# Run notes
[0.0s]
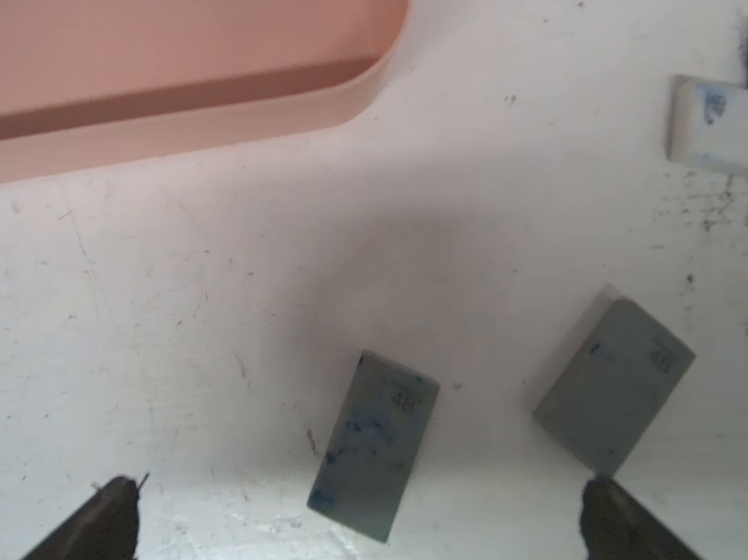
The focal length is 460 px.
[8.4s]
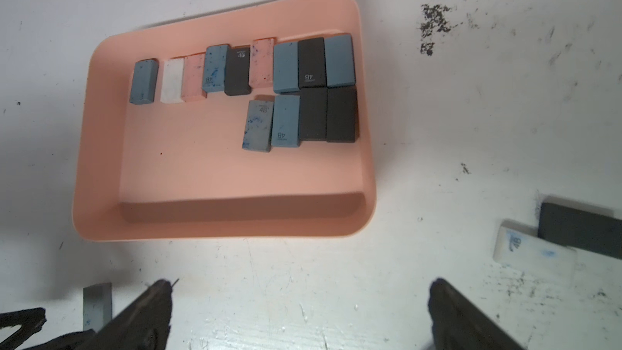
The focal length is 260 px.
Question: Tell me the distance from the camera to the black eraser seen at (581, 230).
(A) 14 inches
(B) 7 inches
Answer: B

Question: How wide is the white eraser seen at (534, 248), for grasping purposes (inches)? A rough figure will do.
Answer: 1 inch

